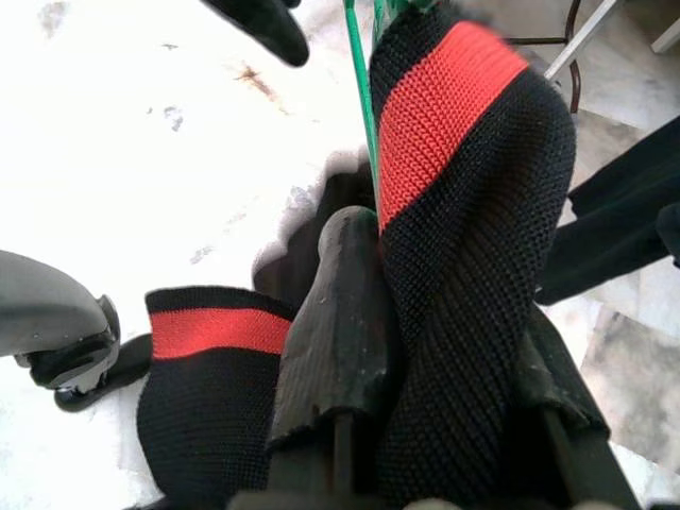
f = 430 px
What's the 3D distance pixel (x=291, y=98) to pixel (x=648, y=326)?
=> Roughly 102.4 cm.
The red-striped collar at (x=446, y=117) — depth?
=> Around 6.0 cm.
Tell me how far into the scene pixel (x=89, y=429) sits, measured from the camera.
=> Maybe 73.3 cm.
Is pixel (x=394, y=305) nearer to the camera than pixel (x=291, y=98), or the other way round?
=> It's pixel (x=394, y=305).
